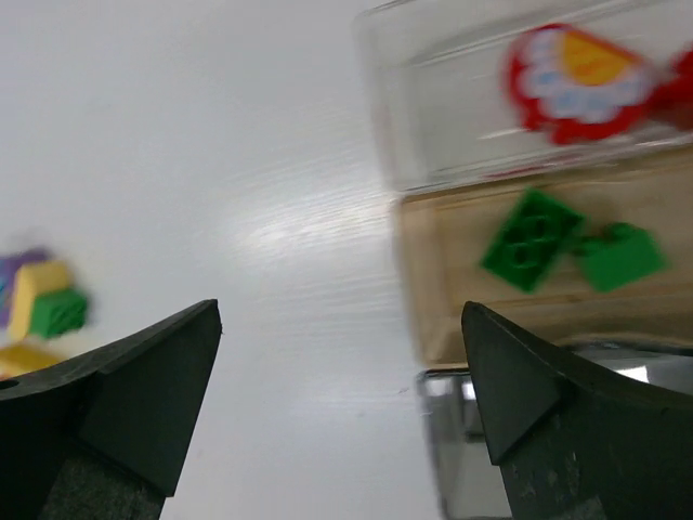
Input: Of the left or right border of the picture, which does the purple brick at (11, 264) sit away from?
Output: right
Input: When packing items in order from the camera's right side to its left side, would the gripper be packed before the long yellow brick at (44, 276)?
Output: yes
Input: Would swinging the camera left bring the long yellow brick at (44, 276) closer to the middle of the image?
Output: yes
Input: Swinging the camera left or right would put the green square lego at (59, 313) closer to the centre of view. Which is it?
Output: left
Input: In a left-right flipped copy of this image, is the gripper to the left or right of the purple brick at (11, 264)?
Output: left
